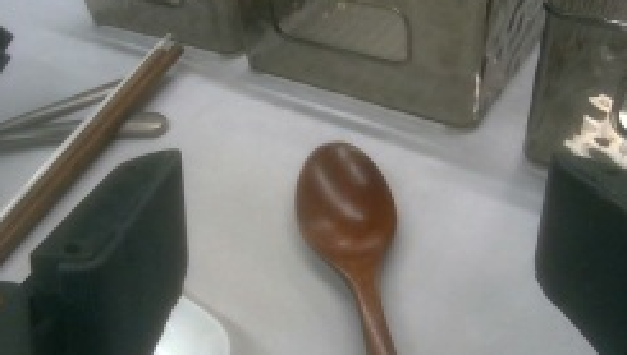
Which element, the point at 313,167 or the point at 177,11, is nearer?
the point at 313,167

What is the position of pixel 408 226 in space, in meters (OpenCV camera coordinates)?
(0.041, 0.021, 0.241)

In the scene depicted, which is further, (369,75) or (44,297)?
(369,75)

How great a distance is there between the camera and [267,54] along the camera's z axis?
0.327 meters

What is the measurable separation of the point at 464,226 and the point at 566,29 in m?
0.088

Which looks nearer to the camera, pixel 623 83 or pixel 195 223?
pixel 623 83

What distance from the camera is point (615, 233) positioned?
82 millimetres

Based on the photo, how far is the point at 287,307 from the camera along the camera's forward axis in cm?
21.8

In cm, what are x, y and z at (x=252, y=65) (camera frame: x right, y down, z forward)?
(-3.8, -7.0, 34.3)

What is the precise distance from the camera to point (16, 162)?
0.307 metres

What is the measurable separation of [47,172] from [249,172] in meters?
0.100

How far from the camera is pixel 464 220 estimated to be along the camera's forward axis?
0.783ft

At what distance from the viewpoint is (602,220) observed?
0.084 meters

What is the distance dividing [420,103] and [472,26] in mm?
52

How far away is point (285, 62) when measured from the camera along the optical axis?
32.2 centimetres

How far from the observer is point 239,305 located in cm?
22.2

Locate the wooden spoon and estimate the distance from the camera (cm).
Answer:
[351,236], 22.0 cm

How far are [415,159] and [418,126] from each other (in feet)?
0.084
